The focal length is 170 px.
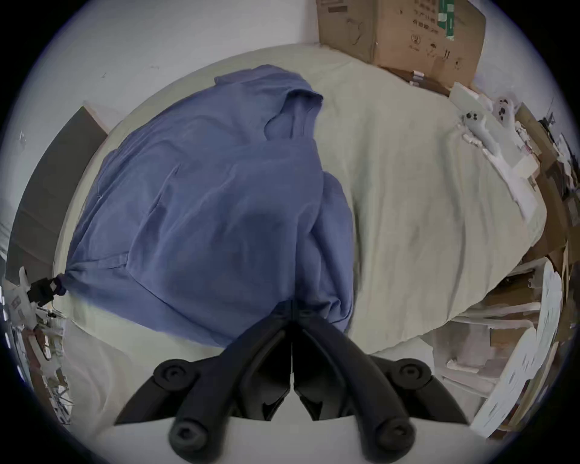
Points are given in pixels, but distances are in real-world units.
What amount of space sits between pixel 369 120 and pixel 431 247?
0.591 feet

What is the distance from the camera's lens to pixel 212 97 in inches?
11.06

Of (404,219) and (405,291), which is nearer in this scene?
(405,291)

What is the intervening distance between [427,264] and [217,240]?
185 millimetres

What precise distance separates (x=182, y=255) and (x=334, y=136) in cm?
20.7

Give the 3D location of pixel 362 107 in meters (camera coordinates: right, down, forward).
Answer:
(0.110, -0.191, 0.201)

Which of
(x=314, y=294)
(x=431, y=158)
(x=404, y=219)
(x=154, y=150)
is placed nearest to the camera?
(x=314, y=294)

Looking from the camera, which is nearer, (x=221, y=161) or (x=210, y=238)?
(x=210, y=238)

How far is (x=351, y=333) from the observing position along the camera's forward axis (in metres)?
0.11

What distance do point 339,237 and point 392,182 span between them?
0.09 meters

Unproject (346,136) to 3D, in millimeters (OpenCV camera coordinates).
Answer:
(67, -113, 176)

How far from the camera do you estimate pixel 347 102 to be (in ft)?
0.68

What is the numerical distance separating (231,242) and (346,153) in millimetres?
145

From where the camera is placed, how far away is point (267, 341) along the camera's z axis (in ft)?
0.22

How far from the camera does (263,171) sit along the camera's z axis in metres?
0.15

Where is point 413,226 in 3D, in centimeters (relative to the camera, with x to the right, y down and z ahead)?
(11.0, -0.5, 12.8)

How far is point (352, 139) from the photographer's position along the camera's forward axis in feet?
0.57

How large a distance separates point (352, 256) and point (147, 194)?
26.4cm

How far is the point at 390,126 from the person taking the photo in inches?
7.07

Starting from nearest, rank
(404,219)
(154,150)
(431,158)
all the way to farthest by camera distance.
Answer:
1. (404,219)
2. (431,158)
3. (154,150)

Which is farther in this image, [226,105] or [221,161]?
[226,105]

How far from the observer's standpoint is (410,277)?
11.4 centimetres

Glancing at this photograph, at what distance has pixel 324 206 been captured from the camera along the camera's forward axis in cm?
13.0
